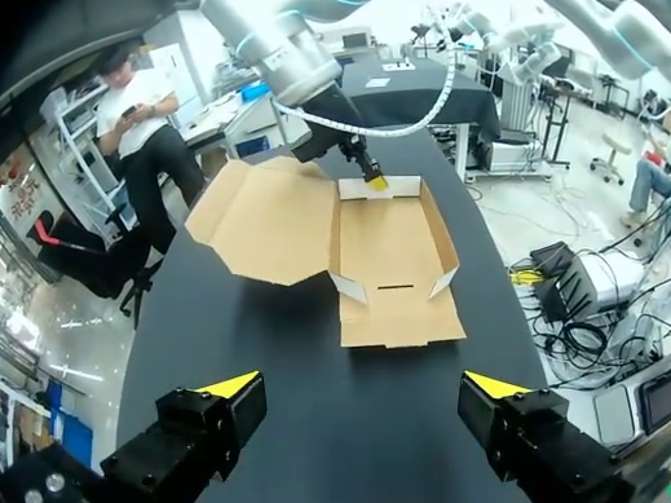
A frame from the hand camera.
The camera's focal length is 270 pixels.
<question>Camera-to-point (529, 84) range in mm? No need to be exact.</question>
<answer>It's roughly 1219 mm from the lens.</answer>
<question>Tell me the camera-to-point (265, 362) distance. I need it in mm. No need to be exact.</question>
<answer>347 mm or so.</answer>
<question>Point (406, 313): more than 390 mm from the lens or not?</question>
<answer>Nope.</answer>
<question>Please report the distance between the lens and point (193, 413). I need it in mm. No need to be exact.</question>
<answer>Roughly 61 mm.</answer>
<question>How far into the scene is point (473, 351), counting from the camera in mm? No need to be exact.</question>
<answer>It's about 288 mm away.</answer>
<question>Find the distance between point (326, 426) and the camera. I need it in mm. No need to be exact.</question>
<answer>I'd estimate 272 mm.</answer>
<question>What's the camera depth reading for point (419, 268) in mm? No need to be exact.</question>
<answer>About 349 mm from the camera.</answer>
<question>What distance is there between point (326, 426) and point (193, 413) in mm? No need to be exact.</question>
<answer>That's roughly 265 mm.</answer>
